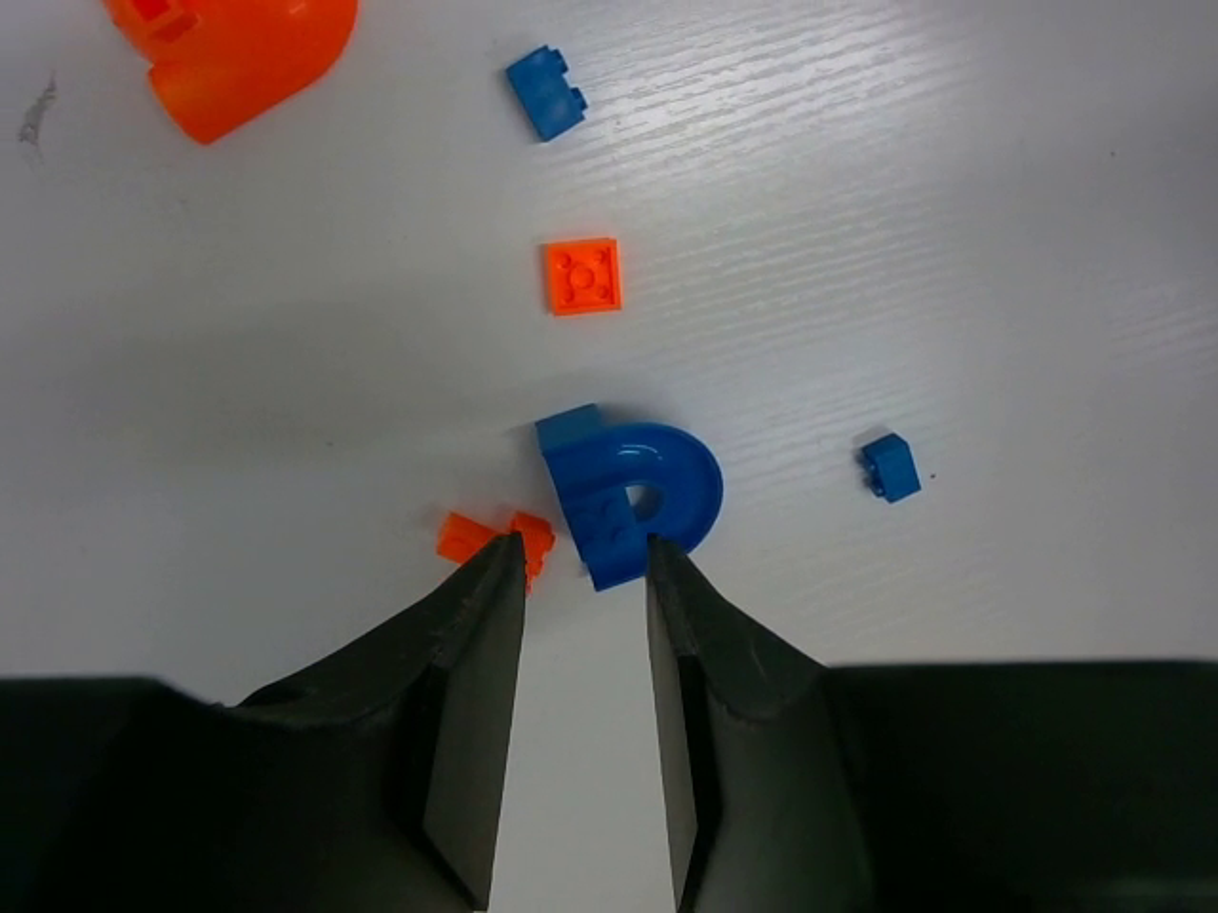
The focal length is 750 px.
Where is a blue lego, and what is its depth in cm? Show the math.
Location: (598, 461)
Edge pixels: (562, 508), (712, 455)
Size in the image = √((712 − 562)² + (508 − 455)²) = 159 px
True size ≈ 3.9 cm
Depth = focal length × true size ÷ size in the image = 750 × 3.9 ÷ 159 = 18.4 cm
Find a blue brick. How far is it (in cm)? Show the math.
Location: (885, 457)
Edge pixels: (879, 439), (900, 498)
Size in the image = √((900 − 879)² + (498 − 439)²) = 63 px
True size ≈ 1.7 cm
Depth = focal length × true size ÷ size in the image = 750 × 1.7 ÷ 63 = 20.2 cm
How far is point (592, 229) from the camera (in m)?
0.168
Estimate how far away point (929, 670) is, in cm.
3.5
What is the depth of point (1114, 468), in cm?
22.0
